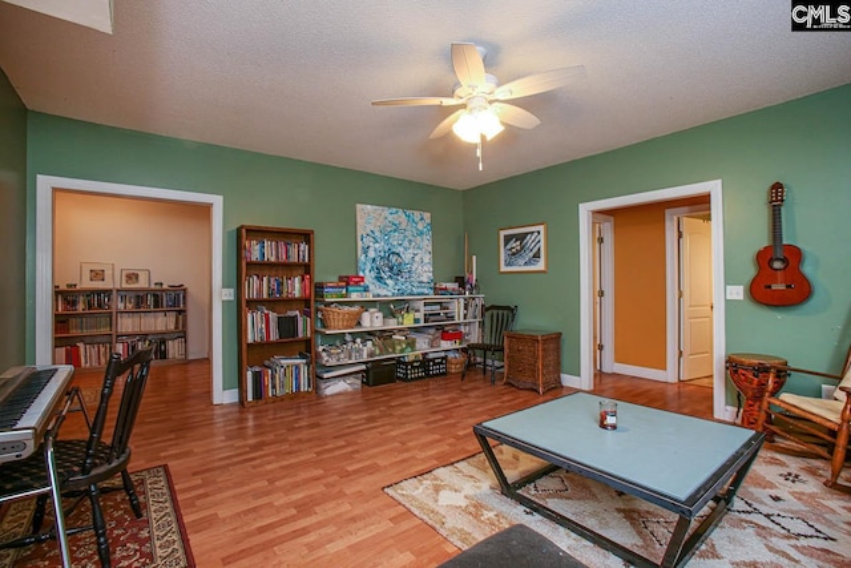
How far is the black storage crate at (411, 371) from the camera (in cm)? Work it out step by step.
Opposite edges: (396, 370), (425, 370)
Physical span: about 35.3 cm
Apparent span = 425 - 396 = 29 px
Focal length: about 400 px
Distance = focal length * physical span / apparent span = 400 * 35.3 / 29 = 486.9 cm
